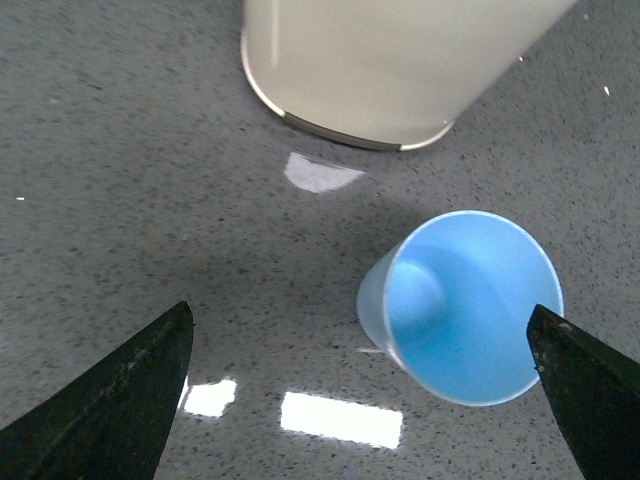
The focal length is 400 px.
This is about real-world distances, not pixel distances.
The distance separating the spot at pixel 347,17 and the spot at pixel 118,293 is roughly 174 mm.
The actual distance between the spot at pixel 591,149 and the spot at pixel 222,364 is close to 291 mm.
distance from the spot at pixel 114,238 to the spot at pixel 60,362 is roughly 68 mm
The distance between the lens and the spot at pixel 118,293 is 212 mm.
Between the spot at pixel 347,17 and the spot at pixel 409,440, the one closer to the camera is the spot at pixel 347,17.
The spot at pixel 114,238 has a depth from the camera of 216 mm.
Of the spot at pixel 591,149 and the spot at pixel 60,362, the one nearer the lens is the spot at pixel 60,362.
The scene depth at the spot at pixel 222,364 is 215 mm.
